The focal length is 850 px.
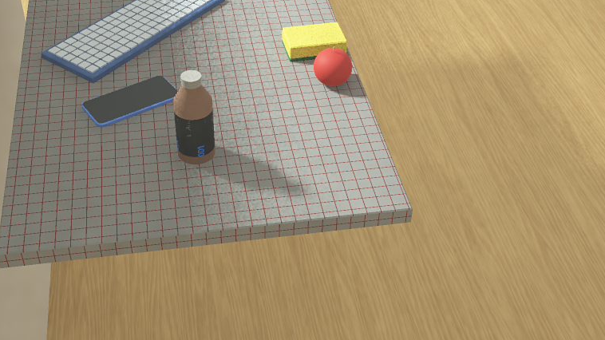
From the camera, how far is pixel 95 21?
162.0 centimetres

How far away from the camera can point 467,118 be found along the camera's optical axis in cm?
293.8

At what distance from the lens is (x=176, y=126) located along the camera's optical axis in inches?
50.46

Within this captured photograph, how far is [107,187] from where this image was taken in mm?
1270

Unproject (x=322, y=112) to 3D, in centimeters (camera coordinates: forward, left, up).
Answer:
(142.2, -3.3, 9.7)

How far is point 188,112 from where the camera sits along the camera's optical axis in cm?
124.7

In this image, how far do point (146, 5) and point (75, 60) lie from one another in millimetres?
215

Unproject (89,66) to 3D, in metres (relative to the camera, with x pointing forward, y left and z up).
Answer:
(1.477, 0.370, 0.180)

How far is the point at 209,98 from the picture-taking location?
126.3 centimetres

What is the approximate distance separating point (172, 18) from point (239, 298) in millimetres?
950

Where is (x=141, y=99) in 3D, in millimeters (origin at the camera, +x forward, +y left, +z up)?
(1423, 270, 119)

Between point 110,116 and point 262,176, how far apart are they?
0.941ft

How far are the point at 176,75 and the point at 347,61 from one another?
0.302 meters

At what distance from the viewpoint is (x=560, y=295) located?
7.680 ft

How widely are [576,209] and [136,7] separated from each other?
1.573 metres

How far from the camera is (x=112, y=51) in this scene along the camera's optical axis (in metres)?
1.515

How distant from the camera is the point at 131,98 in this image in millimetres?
1424
